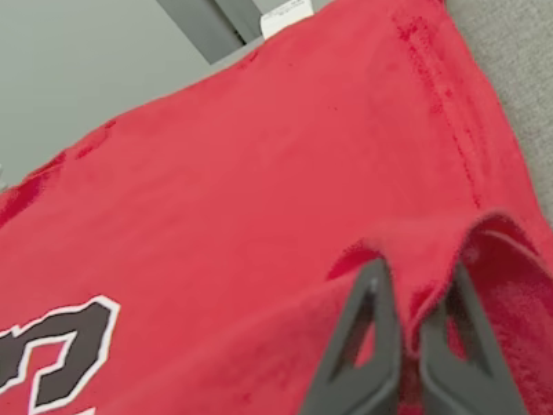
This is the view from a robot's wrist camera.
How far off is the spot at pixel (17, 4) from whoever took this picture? I'd say 674 millimeters.
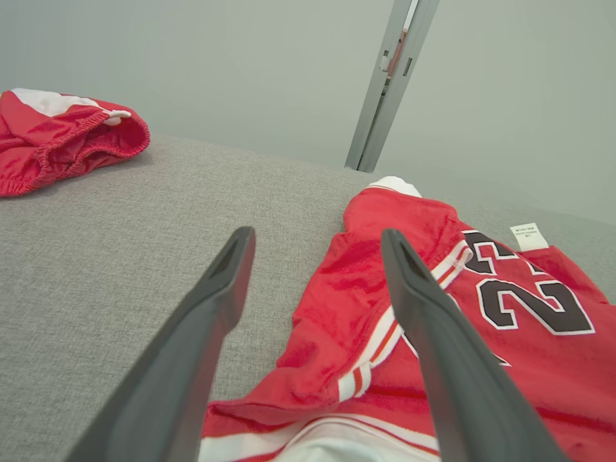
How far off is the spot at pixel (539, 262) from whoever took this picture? I'd say 294 millimeters.
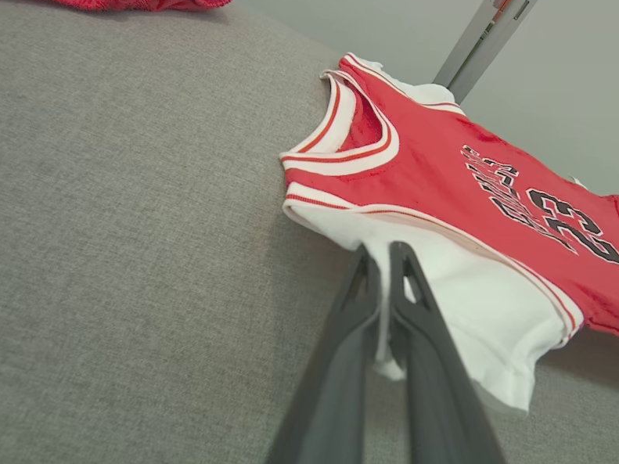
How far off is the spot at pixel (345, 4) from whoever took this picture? I'd say 668 millimeters.
